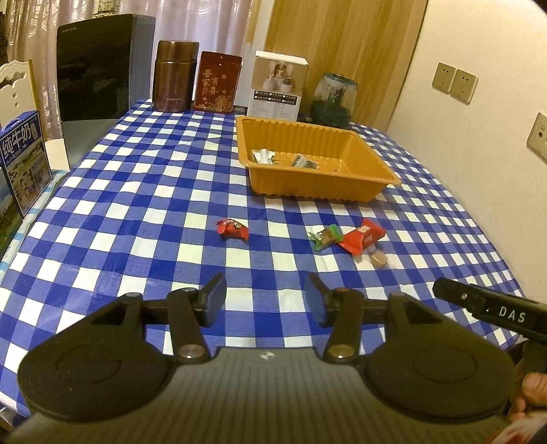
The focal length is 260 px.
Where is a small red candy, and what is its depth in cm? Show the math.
Position in the image: (232, 227)
Edges: (217, 226), (248, 231)
Size in the image = √((248 - 217)² + (231 - 226)²) = 31 px
Actual size ≈ 4.0 cm
Distance = focal length × actual size / size in the image = 260 × 4.0 / 31 = 33.5 cm
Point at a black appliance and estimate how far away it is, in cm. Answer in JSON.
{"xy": [97, 67], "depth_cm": 61.3}
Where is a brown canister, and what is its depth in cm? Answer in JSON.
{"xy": [175, 76], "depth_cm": 55.3}
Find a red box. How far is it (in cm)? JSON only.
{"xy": [216, 81], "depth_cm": 59.6}
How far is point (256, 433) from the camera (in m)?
0.035
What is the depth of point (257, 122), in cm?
49.9
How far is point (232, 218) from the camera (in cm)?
34.7
